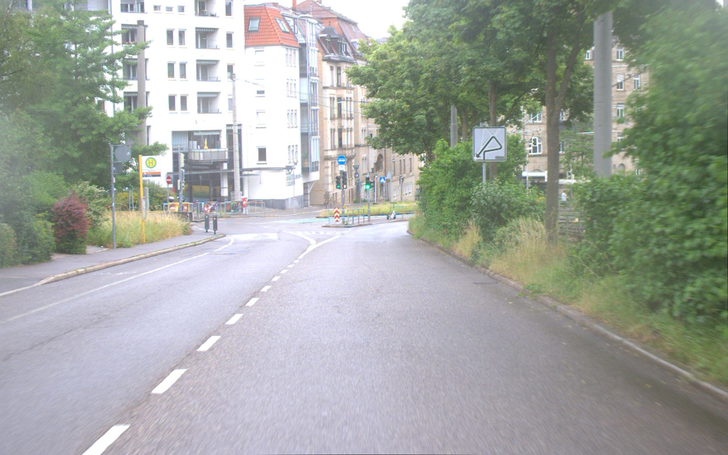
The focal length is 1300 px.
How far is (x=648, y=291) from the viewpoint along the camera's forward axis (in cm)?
1388

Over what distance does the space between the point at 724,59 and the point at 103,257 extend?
28168 mm

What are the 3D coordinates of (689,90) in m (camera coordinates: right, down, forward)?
(2.82, -1.13, 11.17)

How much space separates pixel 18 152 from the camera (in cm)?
3170

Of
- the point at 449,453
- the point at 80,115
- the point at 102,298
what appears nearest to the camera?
the point at 449,453

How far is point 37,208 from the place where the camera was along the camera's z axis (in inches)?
1303

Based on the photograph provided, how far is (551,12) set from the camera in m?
22.1

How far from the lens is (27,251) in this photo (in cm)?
3174

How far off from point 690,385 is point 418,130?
54283 millimetres

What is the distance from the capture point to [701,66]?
1083cm

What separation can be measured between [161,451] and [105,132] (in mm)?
50832

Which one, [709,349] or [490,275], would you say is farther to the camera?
[490,275]

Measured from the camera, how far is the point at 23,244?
3136 cm

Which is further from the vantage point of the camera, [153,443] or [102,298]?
[102,298]

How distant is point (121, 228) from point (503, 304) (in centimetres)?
2781

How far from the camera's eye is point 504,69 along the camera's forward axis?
3145 centimetres

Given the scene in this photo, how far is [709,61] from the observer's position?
11.0m

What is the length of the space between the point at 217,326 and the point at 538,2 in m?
12.5

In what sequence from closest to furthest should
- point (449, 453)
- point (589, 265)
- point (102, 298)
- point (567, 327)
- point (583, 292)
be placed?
point (449, 453), point (567, 327), point (583, 292), point (589, 265), point (102, 298)

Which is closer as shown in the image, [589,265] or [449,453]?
[449,453]

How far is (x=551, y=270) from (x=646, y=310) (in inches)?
327

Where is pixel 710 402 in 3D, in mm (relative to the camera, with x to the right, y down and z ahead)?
(2673, 1363, 9956)

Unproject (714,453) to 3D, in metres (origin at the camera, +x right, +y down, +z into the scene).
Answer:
(2.15, 1.40, 7.92)
